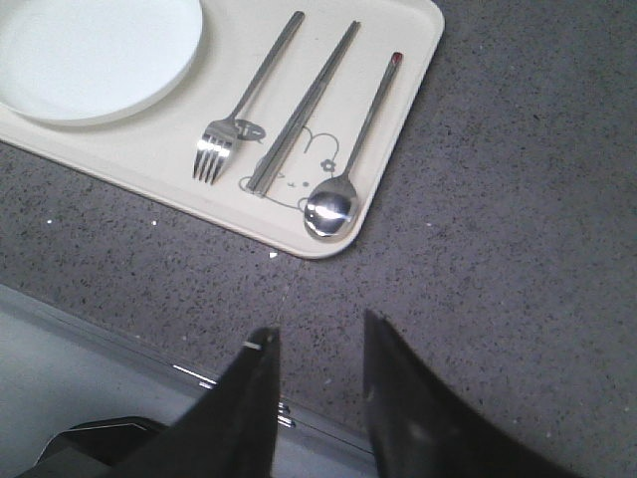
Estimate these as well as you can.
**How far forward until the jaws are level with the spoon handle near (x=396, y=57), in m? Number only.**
0.342

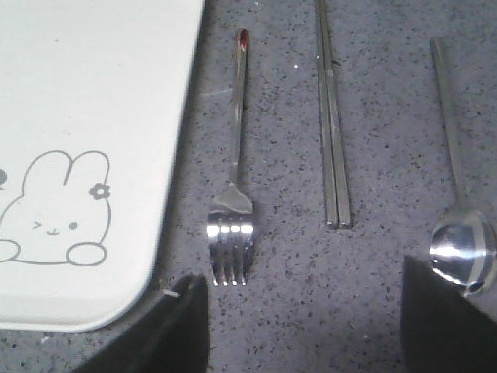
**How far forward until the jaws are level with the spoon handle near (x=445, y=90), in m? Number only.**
0.222

